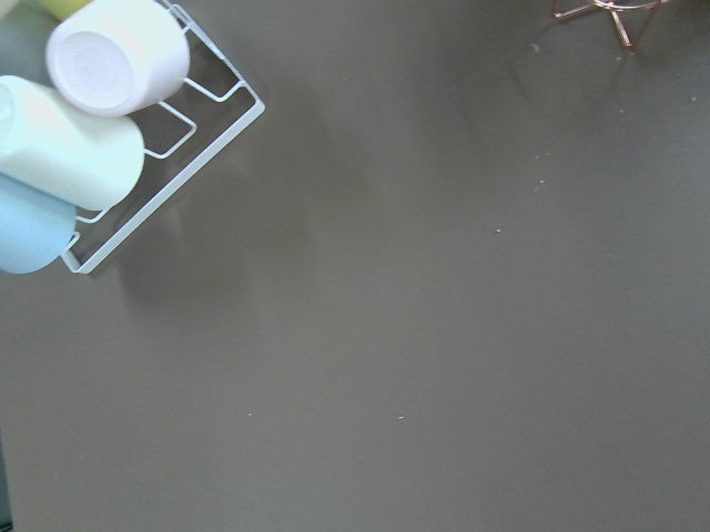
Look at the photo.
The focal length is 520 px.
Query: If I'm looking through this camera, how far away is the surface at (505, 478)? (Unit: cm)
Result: 37.3 centimeters
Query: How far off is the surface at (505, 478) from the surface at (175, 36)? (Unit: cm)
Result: 38.6 centimeters
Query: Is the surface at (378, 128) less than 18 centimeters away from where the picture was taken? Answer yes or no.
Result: No
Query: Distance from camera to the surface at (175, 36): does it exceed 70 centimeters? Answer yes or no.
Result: No
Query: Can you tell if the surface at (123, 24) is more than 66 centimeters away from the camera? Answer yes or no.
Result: No
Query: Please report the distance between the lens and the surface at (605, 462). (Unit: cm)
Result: 36.0 centimeters
